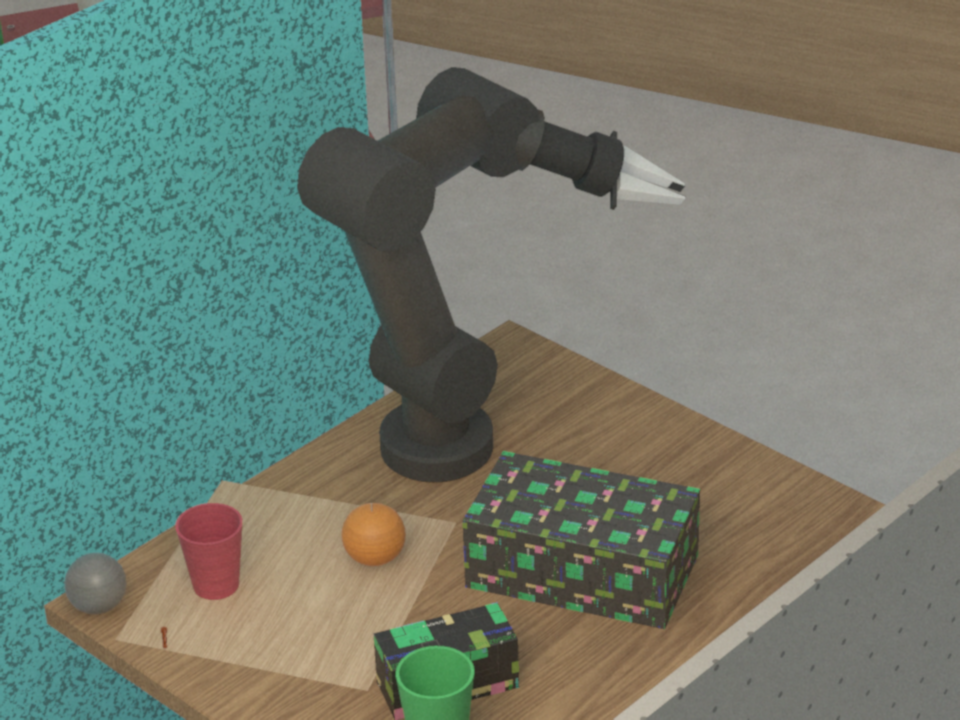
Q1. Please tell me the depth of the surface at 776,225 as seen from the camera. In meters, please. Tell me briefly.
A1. 4.54 m or so.

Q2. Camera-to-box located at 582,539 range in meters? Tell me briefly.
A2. Looks like 2.58 m.

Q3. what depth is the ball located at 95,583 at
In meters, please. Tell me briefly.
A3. Maybe 2.60 m.

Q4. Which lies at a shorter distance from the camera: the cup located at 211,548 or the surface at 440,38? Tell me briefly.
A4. The cup located at 211,548, it seems.

